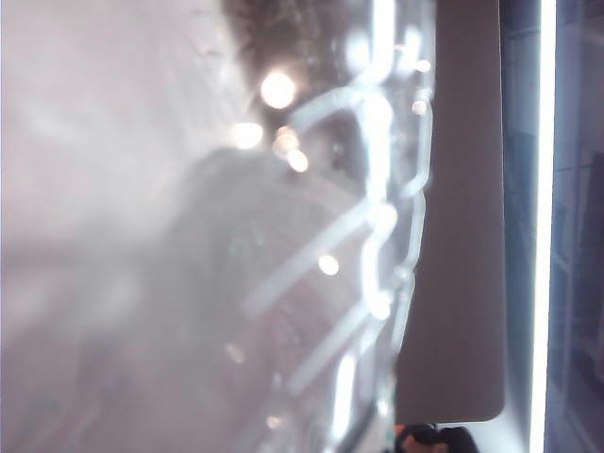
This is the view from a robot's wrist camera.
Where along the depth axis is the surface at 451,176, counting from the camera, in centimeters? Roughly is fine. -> around 56 cm
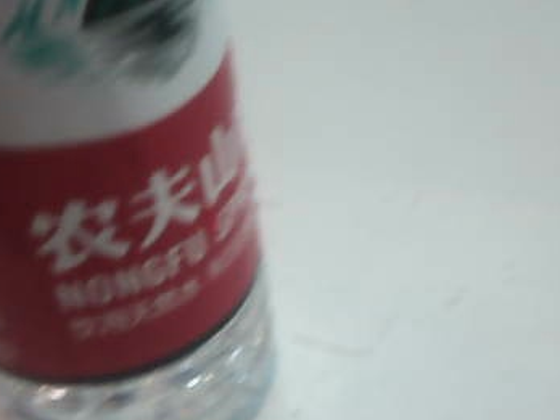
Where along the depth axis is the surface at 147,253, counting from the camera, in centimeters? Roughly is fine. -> around 11 cm
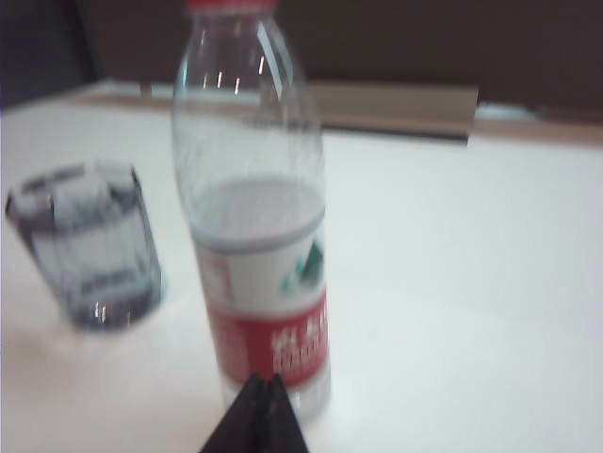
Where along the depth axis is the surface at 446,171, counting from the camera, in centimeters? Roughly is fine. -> around 53 cm
